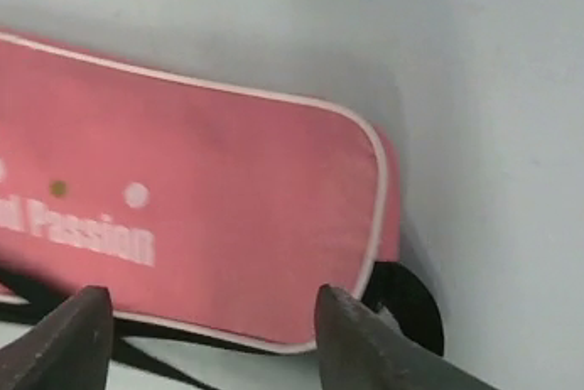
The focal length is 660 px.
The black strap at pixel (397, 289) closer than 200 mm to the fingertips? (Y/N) Y
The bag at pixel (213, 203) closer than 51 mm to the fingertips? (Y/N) N
